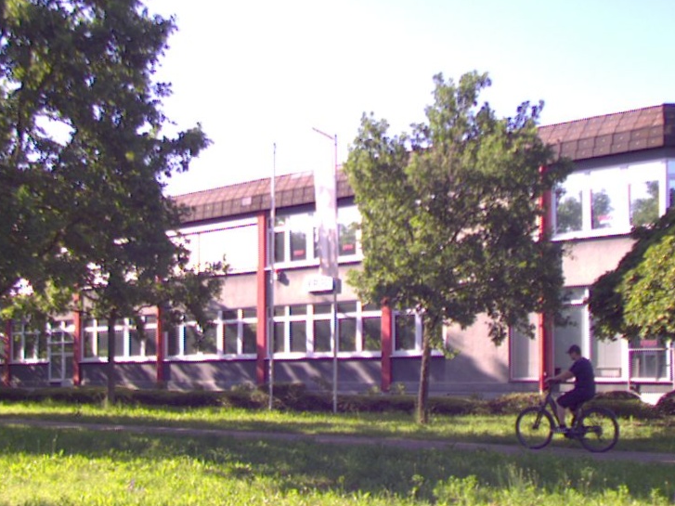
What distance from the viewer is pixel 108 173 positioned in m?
15.1

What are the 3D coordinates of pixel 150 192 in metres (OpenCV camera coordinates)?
(-2.99, -0.93, 14.93)

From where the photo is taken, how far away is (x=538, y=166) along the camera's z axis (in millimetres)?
21505

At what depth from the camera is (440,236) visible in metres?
21.4

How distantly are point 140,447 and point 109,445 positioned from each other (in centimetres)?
208

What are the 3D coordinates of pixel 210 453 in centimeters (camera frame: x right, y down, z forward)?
(-201, 307, 1439)

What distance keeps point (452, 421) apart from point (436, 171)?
6258 mm

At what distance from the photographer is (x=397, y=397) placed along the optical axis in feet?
87.4

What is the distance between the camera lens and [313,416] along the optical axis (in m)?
25.8

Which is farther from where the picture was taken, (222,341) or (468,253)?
(222,341)

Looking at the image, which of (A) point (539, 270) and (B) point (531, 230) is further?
(B) point (531, 230)

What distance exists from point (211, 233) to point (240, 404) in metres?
10.7

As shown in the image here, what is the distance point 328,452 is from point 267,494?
4.95 m

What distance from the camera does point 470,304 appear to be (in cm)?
2169

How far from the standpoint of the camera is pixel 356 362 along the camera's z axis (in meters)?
32.8

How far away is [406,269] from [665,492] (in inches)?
408

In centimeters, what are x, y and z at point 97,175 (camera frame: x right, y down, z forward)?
(-394, -122, 1531)

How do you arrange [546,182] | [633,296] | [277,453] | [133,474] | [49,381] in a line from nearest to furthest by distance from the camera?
1. [133,474]
2. [277,453]
3. [633,296]
4. [546,182]
5. [49,381]

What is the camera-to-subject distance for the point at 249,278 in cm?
3661

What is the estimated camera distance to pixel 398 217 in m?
20.7

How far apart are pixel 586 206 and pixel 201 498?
67.1 feet

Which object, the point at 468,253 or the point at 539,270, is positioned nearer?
the point at 539,270

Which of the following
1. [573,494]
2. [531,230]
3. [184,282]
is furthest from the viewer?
[184,282]
